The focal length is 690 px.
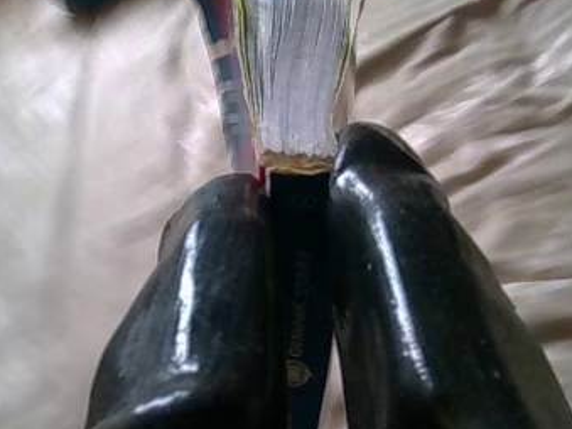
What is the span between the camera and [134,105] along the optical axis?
2.474 ft

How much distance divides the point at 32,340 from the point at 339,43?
52.8 centimetres

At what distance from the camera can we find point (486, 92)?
0.506m

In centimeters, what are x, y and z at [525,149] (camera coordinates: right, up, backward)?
(15.9, 4.3, -45.0)

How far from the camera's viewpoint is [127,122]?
2.420 feet

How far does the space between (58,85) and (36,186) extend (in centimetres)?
19.6

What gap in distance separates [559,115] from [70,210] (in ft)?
1.517

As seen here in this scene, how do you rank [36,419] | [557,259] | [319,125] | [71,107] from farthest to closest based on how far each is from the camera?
1. [71,107]
2. [36,419]
3. [557,259]
4. [319,125]

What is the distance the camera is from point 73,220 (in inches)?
25.99

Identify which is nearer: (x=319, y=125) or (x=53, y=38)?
(x=319, y=125)

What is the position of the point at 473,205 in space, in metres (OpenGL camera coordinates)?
(0.121, 0.005, -0.436)

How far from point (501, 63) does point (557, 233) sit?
7.11 inches

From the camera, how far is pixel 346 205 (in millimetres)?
77

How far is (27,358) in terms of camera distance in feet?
1.800

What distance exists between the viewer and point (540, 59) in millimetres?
503

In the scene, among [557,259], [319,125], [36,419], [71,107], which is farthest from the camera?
[71,107]

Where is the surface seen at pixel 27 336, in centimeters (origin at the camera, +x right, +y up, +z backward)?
(-22.3, -10.6, -56.8)

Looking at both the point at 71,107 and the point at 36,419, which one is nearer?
the point at 36,419

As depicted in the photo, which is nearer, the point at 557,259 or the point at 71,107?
the point at 557,259

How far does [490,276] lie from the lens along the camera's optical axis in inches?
2.86

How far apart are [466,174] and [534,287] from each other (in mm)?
110

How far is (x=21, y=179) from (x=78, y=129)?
87 millimetres

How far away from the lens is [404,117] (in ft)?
1.739
